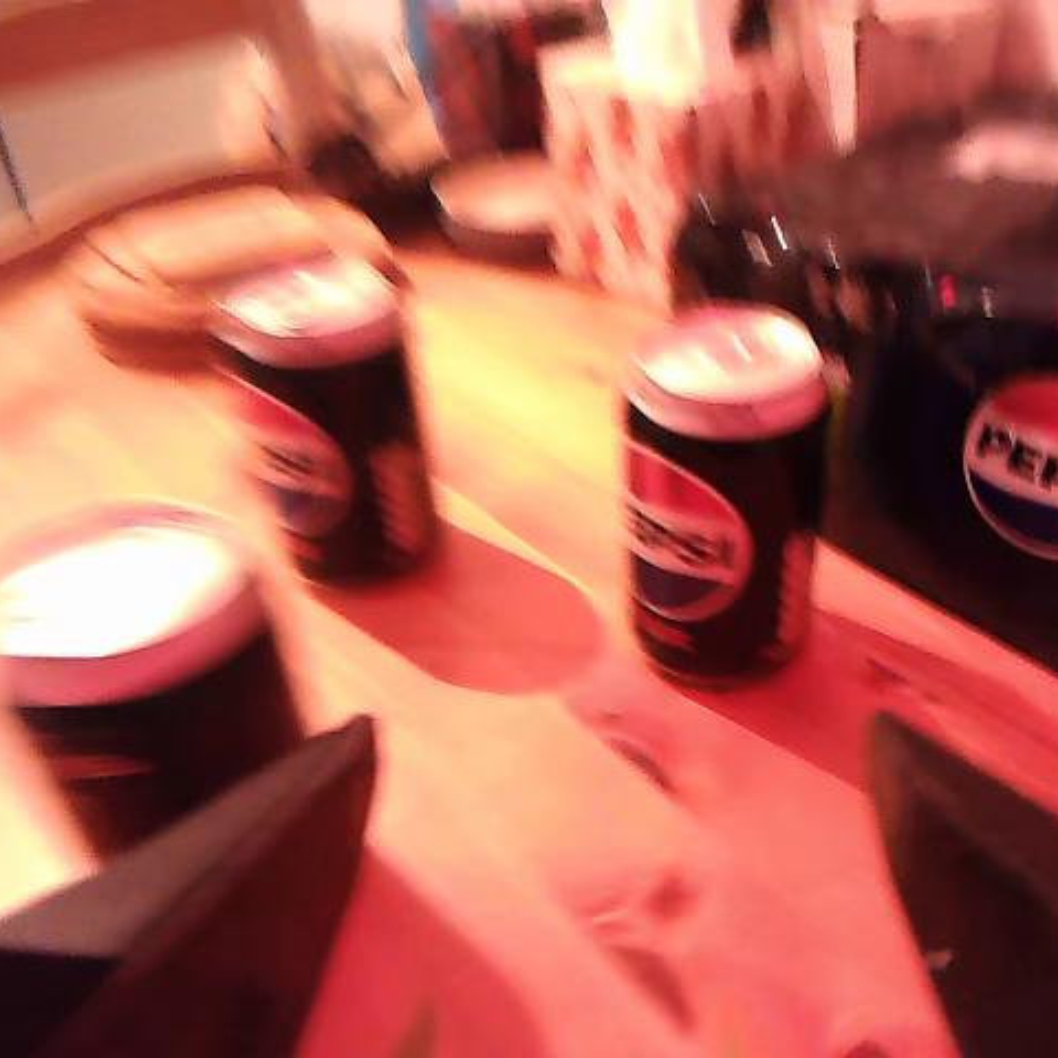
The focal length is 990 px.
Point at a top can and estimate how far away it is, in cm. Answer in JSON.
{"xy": [732, 373], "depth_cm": 29.1}
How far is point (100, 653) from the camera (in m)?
0.205
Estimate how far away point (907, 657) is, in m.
0.352
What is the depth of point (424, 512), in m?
0.389
